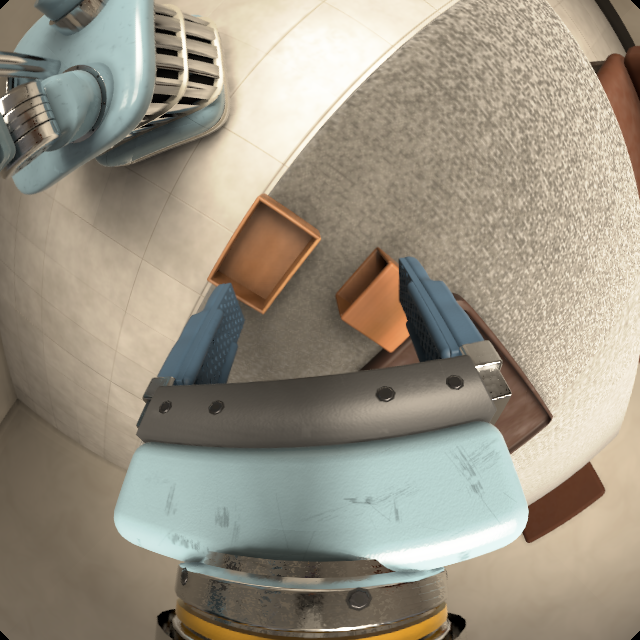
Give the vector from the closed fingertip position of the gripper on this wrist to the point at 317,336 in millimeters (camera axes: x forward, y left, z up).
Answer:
(118, 0, -34)

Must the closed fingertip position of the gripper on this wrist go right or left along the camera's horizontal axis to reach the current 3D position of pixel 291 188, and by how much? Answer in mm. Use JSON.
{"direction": "left", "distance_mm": 20}

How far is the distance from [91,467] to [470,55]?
129.00 inches

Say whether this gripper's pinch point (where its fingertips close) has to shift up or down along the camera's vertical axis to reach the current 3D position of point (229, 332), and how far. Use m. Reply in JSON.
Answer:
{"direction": "down", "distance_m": 0.024}

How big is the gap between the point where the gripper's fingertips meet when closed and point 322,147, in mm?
119

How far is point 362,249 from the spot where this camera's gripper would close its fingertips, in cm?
9.3

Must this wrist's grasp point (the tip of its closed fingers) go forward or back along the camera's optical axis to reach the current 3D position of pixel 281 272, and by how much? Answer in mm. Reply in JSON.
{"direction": "forward", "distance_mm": 73}

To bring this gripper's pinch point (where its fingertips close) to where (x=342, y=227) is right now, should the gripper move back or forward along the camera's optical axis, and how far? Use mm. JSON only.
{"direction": "forward", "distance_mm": 61}

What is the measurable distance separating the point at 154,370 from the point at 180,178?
967mm

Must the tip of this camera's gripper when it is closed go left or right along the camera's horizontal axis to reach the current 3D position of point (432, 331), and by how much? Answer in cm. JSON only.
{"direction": "right", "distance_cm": 4.3}

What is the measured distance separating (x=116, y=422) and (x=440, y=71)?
7.538 feet

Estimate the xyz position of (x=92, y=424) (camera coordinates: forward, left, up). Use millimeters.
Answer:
(1516, 1853, -851)

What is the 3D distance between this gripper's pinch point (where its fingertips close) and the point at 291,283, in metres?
0.090

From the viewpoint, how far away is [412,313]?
125mm

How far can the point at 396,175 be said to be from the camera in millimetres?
191

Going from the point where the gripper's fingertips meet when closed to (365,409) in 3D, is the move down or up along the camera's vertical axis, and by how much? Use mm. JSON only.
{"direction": "down", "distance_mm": 37}

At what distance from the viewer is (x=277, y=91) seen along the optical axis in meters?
0.639

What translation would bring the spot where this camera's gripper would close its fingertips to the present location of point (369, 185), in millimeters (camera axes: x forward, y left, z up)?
(43, -42, 91)

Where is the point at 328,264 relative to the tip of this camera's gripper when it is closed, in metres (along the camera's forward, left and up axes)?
(0.078, -0.010, 0.031)

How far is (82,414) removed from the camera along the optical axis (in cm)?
145.1
